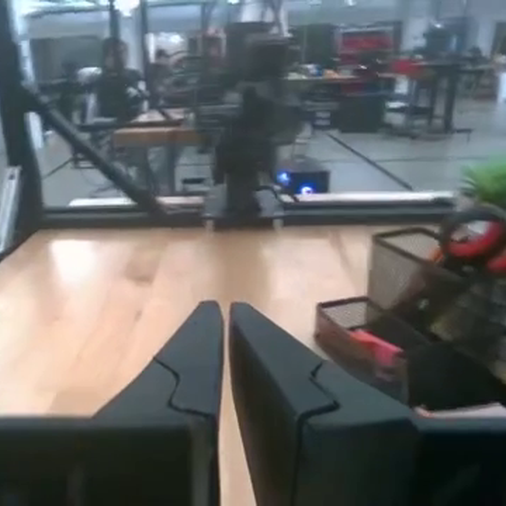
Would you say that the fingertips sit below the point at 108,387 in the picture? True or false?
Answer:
False.
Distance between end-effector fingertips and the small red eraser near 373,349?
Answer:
30 cm.
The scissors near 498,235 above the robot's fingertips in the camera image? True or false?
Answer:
True.
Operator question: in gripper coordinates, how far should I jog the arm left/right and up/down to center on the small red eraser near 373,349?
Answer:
14 cm right, 15 cm down.
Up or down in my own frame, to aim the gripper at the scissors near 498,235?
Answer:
Down.
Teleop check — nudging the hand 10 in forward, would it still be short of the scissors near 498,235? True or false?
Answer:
False.
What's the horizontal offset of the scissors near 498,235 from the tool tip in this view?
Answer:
19 cm right.
